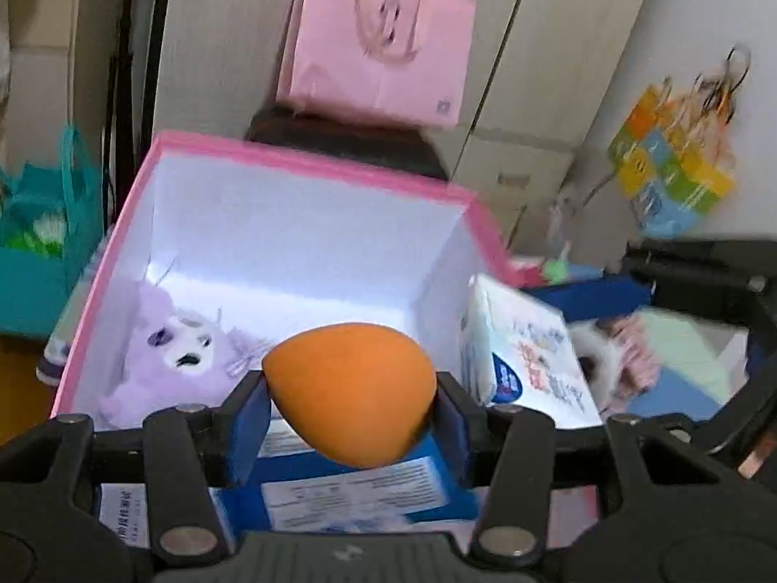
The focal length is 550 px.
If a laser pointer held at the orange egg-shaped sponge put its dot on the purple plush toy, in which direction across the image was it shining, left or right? left
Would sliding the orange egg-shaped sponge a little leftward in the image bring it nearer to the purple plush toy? yes
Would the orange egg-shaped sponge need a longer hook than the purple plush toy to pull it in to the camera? no
